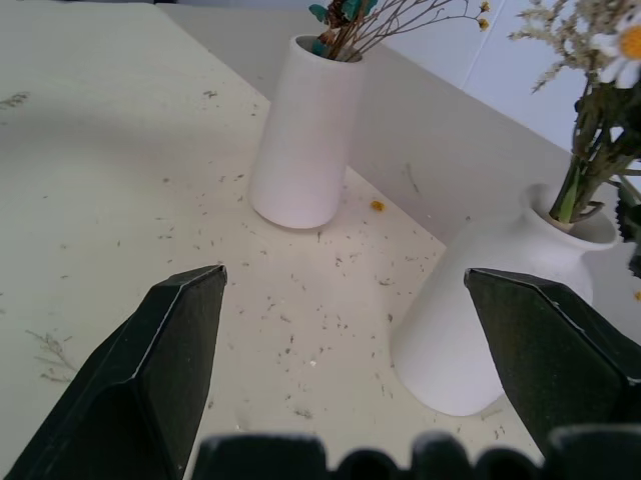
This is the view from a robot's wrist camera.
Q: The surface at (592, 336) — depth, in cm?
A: Looks like 6.5cm.
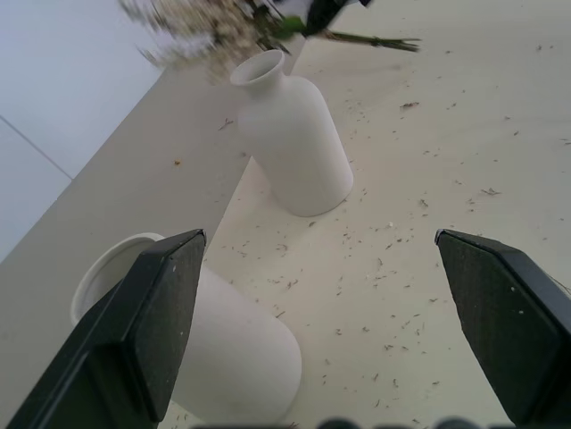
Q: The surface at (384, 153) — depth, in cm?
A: Looks like 35.0cm.
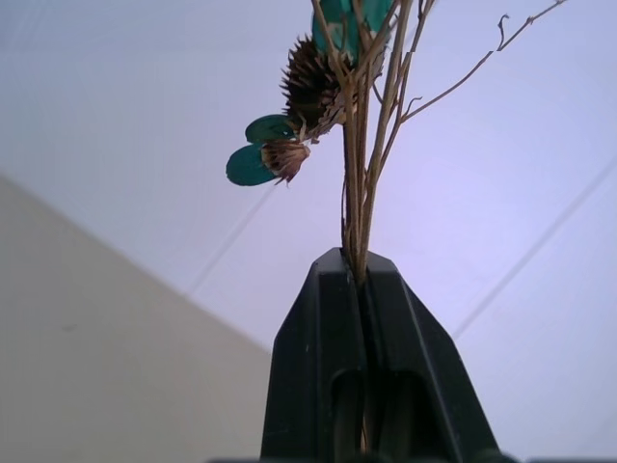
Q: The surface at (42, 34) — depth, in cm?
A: Looks like 47.1cm.
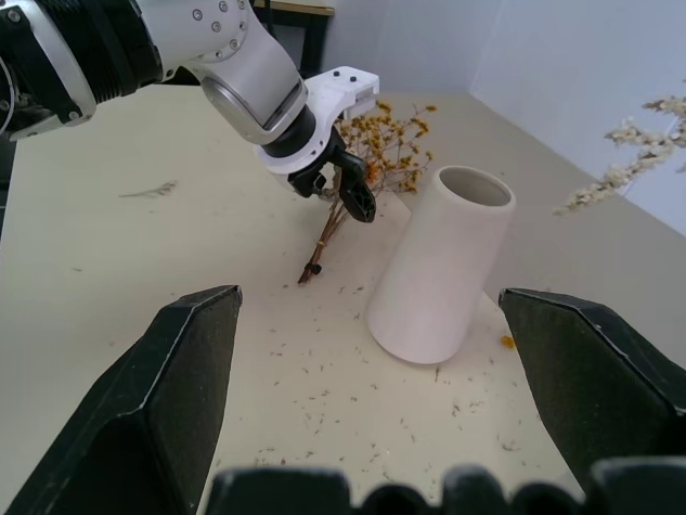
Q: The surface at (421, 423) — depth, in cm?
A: Looks like 29.5cm.
